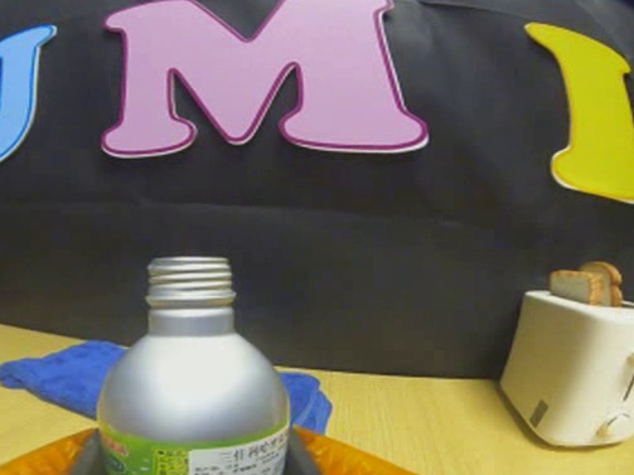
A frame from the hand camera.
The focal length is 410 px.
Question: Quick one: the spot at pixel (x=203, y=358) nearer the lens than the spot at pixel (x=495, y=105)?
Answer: yes

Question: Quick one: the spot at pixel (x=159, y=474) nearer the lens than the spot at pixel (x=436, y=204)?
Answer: yes

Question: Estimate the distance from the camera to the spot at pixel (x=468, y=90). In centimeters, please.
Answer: around 42.0 cm

